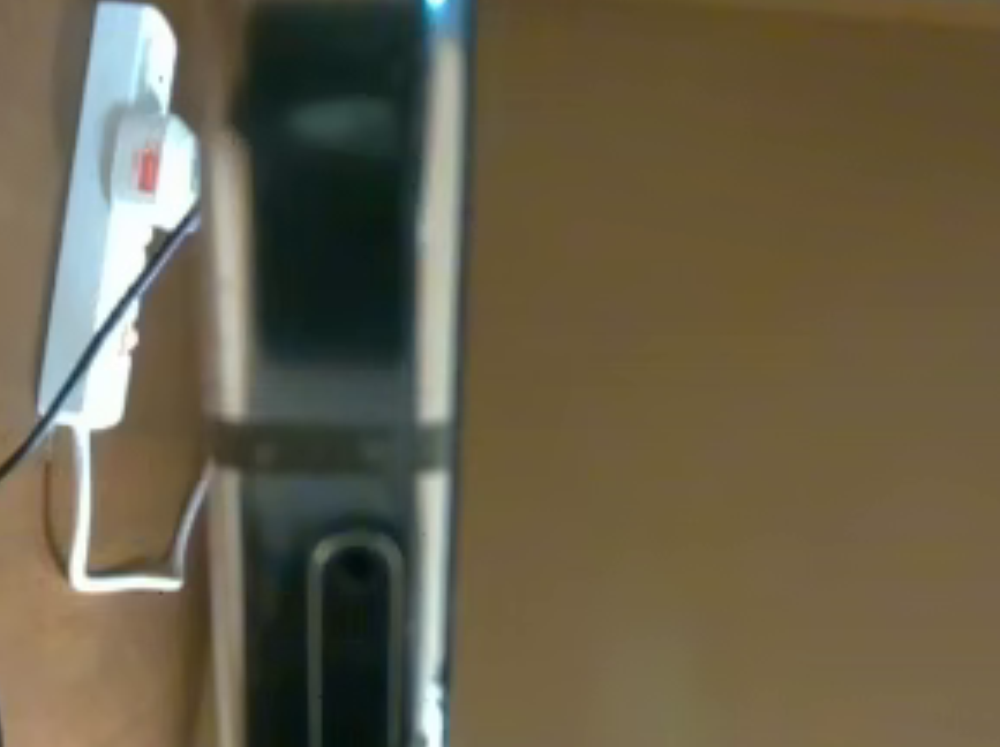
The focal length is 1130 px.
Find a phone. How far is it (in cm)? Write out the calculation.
Pixel: (340, 150)
Endpoints: (212, 434), (455, 442)
Size in the image = √((455 - 212)² + (442 - 434)²) = 243 px
True size ≈ 1.2 cm
Distance from the camera = focal length × true size / size in the image = 1130 × 1.2 / 243 = 5.6 cm
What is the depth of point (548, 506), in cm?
92.1
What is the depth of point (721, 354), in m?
0.91
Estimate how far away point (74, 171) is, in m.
0.54
